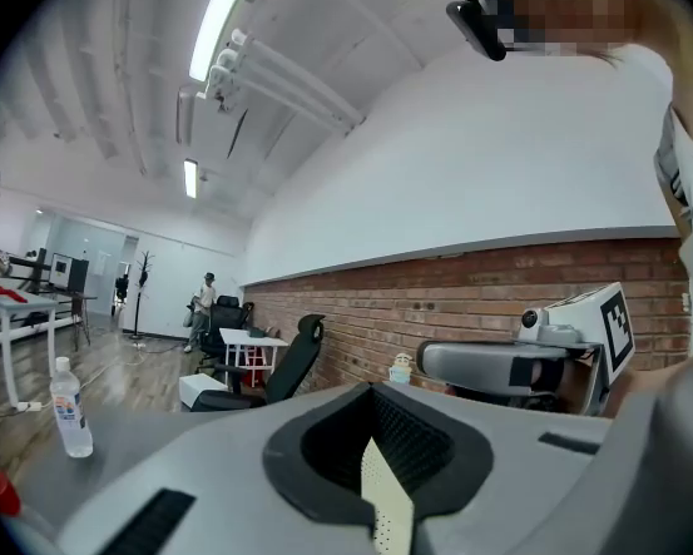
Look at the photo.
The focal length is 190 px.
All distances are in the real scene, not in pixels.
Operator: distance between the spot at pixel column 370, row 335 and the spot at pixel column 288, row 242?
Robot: 1433mm.
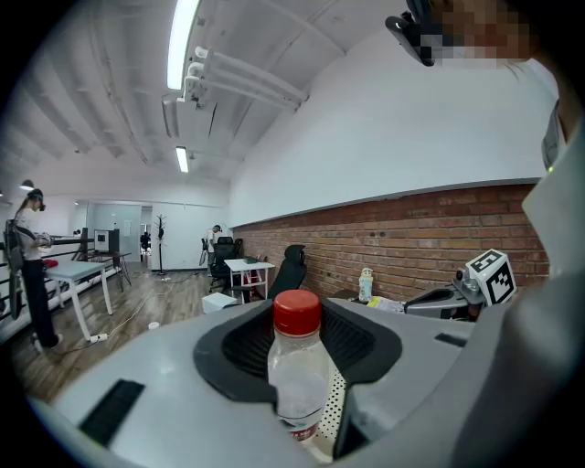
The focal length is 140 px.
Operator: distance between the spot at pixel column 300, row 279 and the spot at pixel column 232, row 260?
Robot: 1648mm.
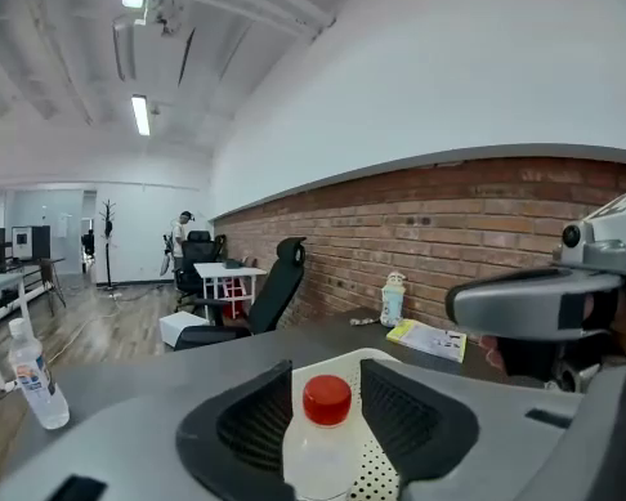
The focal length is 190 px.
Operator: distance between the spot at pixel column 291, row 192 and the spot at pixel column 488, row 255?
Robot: 1236mm.
